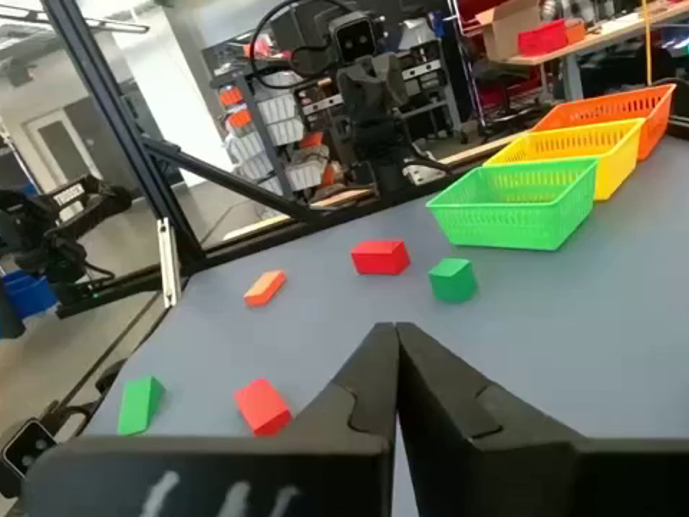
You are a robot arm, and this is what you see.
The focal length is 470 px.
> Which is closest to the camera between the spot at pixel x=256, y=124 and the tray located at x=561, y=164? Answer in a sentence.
In this photo, of the spot at pixel x=256, y=124 and the tray located at x=561, y=164, the one closer to the camera is the tray located at x=561, y=164.
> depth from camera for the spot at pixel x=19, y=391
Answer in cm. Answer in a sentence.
The distance from the camera to the spot at pixel x=19, y=391 is 274 centimetres.
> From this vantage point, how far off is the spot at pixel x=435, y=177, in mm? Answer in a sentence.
Along the camera's viewing axis, the spot at pixel x=435, y=177 is 697 millimetres out.
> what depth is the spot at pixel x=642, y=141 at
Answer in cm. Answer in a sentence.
The z-distance from the camera to the spot at pixel x=642, y=141 is 51 centimetres.
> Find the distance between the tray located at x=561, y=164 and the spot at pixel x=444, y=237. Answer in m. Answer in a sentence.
From the tray located at x=561, y=164 to the spot at pixel x=444, y=237 it is 0.14 metres.
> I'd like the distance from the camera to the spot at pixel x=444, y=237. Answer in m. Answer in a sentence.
The spot at pixel x=444, y=237 is at a depth of 0.53 metres.
